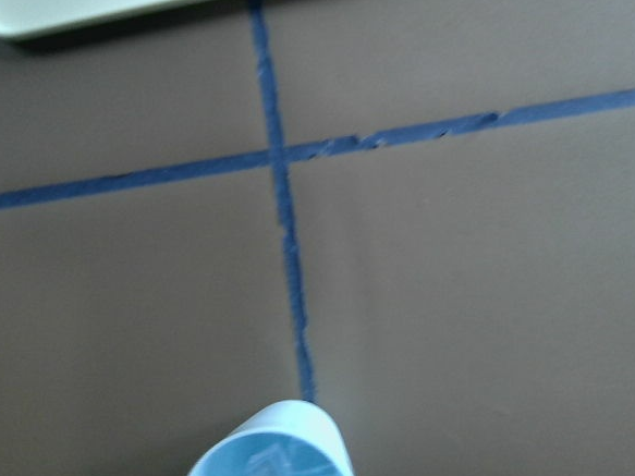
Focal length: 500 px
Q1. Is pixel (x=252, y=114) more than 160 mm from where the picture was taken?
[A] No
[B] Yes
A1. B

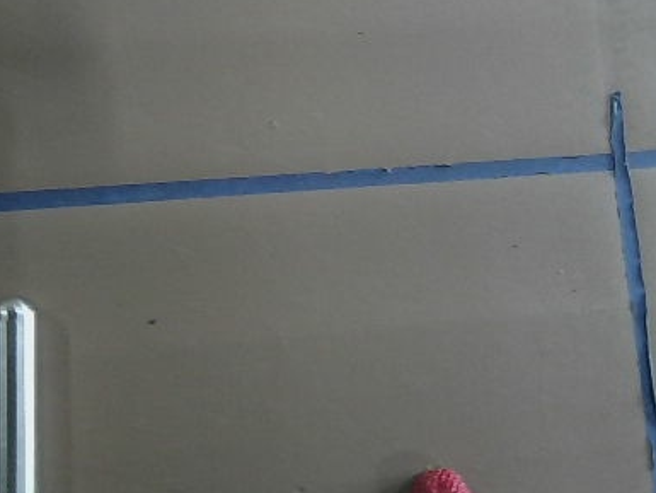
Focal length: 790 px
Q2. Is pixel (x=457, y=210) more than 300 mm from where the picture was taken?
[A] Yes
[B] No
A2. A

